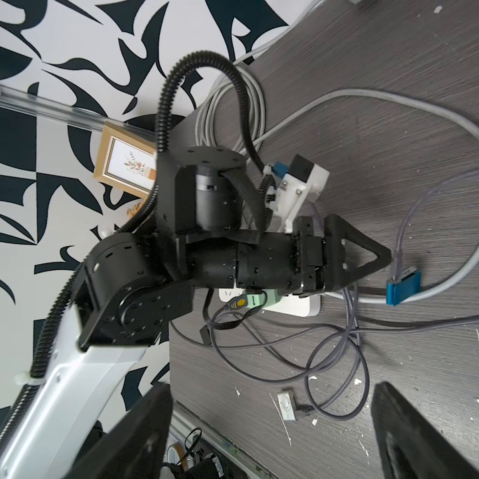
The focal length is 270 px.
Looking down from my wrist, is the white power strip off to my left?
Answer: No.
Along the gripper's forward direction, how far do the fingertips have left to the white power strip?
Answer: 247 mm.
